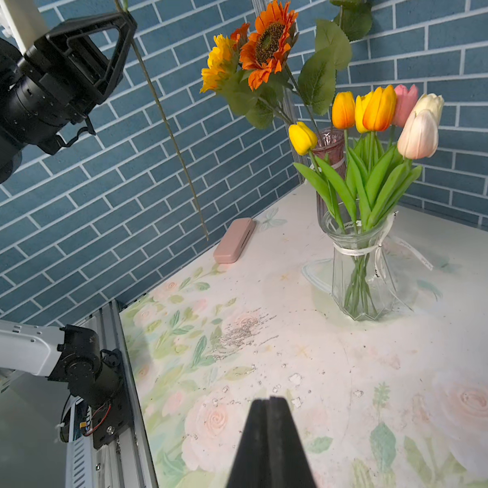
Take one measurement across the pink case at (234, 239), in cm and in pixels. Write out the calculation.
Physical size ≈ 15.7 cm
Endpoints: (220, 263), (248, 218)
Size in the image = sqrt((248 - 220)^2 + (263 - 218)^2) = 53 px
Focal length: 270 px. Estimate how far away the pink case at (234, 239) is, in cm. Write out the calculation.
Depth = focal length * physical size / size in the image = 270 * 15.7 / 53 = 80.0 cm
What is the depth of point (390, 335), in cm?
45.8
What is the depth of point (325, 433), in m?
0.388
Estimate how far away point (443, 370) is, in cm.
39.5
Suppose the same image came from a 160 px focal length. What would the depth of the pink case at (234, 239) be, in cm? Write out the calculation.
Depth = focal length * physical size / size in the image = 160 * 15.7 / 53 = 47.4 cm
